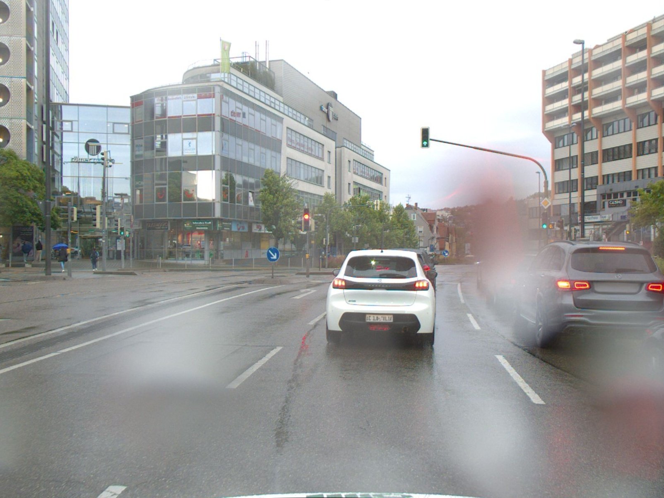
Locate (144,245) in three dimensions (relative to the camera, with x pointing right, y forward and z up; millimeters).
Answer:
(-19347, 69010, 380)

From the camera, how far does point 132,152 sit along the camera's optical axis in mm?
67925

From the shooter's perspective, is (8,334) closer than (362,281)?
No

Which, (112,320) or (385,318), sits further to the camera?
(112,320)

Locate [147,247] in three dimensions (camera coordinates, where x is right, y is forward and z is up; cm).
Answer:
(-1918, 6925, 9)

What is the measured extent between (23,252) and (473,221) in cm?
4179

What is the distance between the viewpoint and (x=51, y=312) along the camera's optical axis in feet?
45.7

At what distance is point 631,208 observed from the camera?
3570cm

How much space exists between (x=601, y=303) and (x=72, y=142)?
71.2m

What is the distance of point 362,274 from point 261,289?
1259 centimetres

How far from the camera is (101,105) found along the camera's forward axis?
7293 cm

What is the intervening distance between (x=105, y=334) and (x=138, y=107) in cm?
6045

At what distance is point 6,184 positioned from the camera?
183ft

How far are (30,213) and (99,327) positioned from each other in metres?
45.4

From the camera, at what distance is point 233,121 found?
66.2 metres

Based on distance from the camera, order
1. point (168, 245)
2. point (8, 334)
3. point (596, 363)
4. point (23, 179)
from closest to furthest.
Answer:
1. point (596, 363)
2. point (8, 334)
3. point (23, 179)
4. point (168, 245)

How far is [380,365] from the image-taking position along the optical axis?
974 cm

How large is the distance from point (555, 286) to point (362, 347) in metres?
2.96

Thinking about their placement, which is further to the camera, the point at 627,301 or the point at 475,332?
the point at 475,332

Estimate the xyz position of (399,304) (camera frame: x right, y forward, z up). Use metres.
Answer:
(1.00, 9.89, -0.78)

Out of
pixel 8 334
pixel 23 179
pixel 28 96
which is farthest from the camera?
pixel 28 96

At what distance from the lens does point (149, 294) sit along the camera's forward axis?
1952 cm

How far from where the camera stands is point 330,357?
9.12 metres
